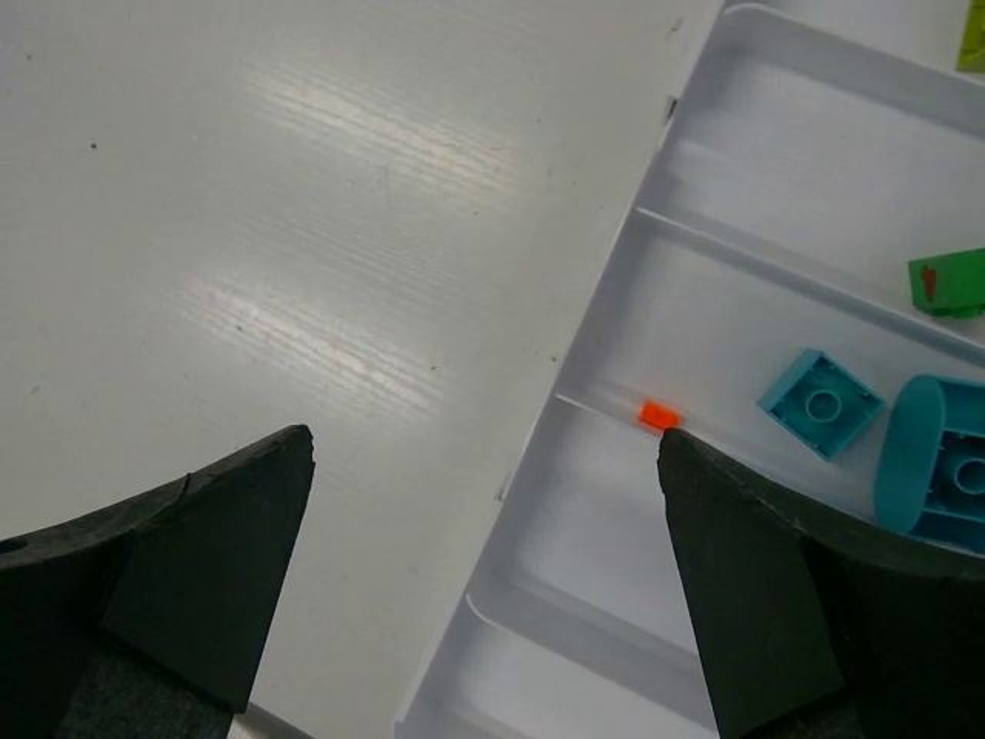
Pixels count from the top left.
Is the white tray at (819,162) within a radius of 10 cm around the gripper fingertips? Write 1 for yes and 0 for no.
0
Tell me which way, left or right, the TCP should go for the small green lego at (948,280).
Right
